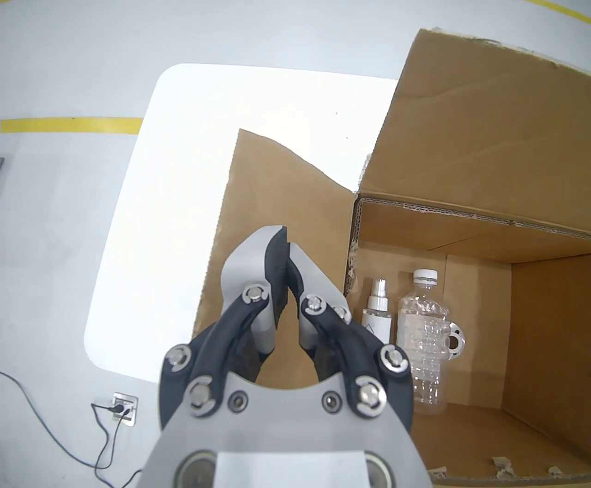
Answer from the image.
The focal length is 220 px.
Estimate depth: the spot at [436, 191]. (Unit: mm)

Around 193 millimetres.

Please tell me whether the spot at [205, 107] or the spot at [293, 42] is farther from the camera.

The spot at [293, 42].

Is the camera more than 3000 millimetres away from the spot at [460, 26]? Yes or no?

No.

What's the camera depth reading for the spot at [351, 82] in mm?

Around 409 millimetres.

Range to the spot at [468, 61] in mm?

Around 106 millimetres.

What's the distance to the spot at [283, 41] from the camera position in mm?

Around 1202 millimetres.

